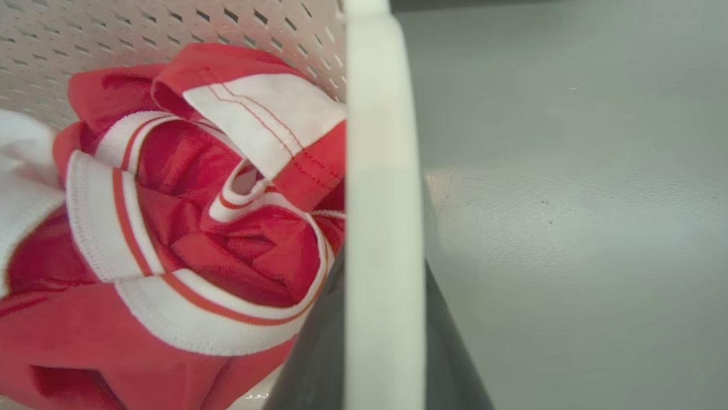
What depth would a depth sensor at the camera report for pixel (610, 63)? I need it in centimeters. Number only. 21.1
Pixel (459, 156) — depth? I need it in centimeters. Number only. 23.1
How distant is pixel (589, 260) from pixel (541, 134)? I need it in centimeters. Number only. 8.3
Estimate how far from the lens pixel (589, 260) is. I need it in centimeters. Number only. 20.6
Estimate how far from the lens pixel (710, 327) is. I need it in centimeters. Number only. 18.2
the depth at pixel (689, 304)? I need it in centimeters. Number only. 18.7
